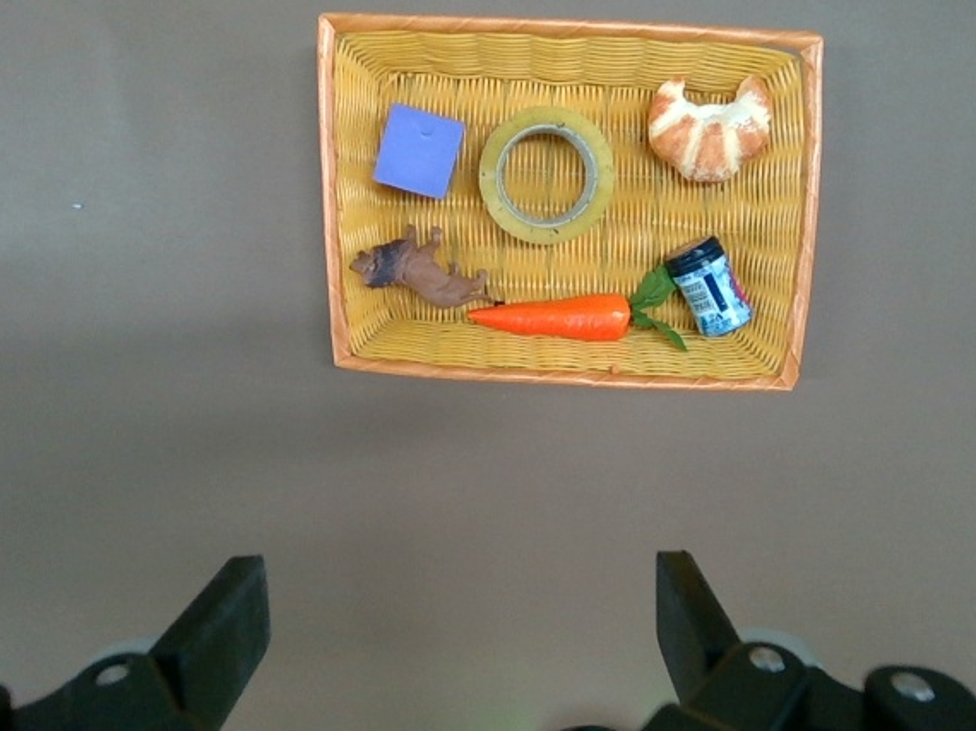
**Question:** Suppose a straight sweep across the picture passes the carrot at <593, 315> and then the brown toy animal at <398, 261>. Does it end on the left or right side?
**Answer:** left

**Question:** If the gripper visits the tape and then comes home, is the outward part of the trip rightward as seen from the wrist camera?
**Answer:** yes

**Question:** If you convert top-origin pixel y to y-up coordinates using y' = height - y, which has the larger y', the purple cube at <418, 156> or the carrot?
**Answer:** the purple cube

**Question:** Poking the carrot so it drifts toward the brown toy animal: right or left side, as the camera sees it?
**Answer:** right

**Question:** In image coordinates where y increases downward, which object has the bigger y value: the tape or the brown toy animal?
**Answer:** the brown toy animal

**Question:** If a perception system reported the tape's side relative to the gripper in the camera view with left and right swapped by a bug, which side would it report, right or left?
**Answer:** left

